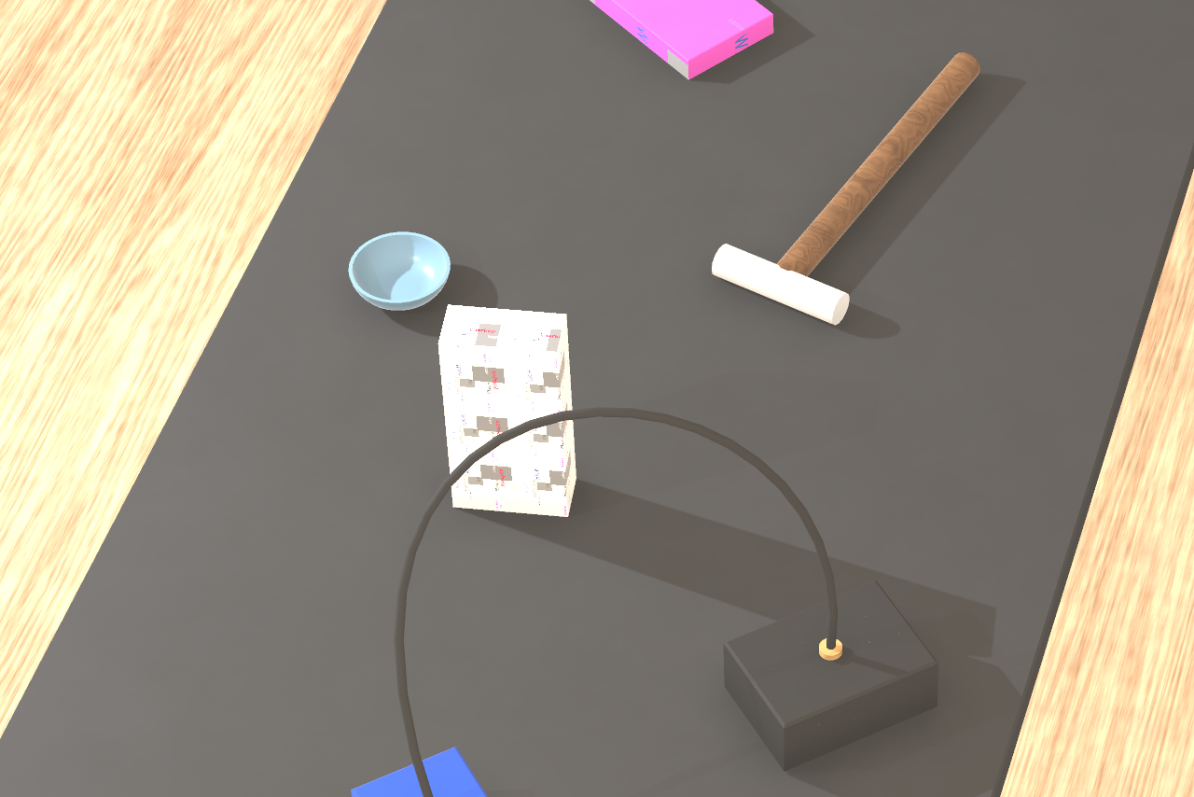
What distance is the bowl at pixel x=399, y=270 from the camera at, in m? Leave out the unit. 3.31
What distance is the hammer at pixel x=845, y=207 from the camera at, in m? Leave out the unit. 3.31
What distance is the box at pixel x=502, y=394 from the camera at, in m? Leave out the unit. 3.03
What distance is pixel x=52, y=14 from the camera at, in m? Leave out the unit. 4.93
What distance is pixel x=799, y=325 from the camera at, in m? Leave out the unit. 3.25
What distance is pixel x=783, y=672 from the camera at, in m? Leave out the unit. 2.94
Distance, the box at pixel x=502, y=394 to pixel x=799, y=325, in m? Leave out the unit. 0.32
